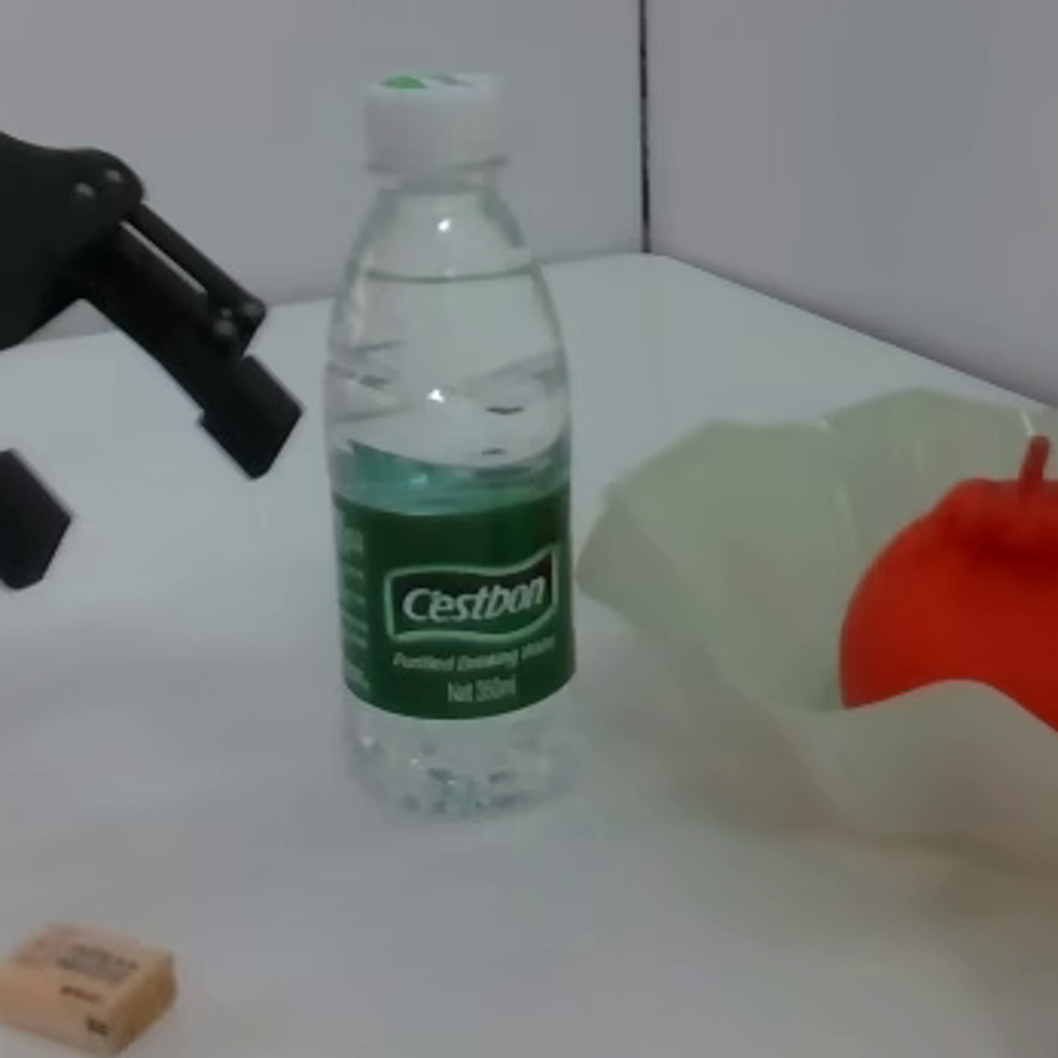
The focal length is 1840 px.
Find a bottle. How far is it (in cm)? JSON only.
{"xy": [443, 352], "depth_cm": 42.5}
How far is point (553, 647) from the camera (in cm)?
45.0
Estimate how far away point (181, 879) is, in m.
0.44
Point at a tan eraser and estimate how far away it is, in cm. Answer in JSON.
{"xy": [77, 986], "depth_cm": 37.7}
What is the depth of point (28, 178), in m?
0.41
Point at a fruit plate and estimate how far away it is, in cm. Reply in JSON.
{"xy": [730, 550], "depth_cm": 53.1}
